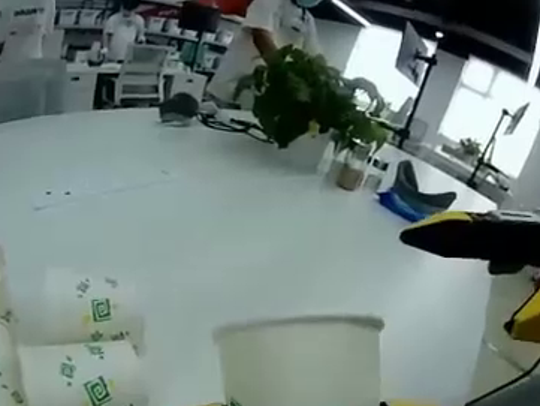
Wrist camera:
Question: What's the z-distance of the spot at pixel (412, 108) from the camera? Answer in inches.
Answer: Somewhere near 78.6 in.

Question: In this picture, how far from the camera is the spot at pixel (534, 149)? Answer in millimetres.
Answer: Looks like 3692 mm.

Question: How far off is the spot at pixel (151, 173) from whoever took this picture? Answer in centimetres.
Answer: 58.1 cm from the camera.

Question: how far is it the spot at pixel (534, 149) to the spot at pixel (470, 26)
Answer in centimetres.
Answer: Somewhere around 217.6 cm.

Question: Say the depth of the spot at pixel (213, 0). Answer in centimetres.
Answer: Somewhere near 502.4 cm.

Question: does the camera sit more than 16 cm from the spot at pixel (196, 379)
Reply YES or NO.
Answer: YES

